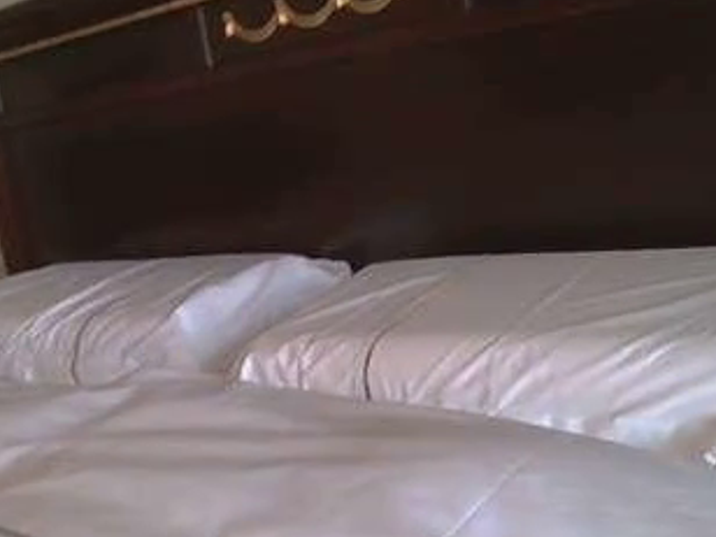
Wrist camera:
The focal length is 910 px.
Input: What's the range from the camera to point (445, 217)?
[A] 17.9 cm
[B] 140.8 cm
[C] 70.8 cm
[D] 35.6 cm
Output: B
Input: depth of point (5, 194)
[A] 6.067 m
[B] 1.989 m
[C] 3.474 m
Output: B
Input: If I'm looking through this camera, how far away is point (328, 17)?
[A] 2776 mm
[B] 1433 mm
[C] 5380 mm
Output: B
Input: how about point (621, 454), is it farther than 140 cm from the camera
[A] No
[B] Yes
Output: A
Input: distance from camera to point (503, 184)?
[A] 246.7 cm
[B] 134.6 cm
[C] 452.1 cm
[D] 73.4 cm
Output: B
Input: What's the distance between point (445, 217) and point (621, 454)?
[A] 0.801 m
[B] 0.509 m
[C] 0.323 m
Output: A
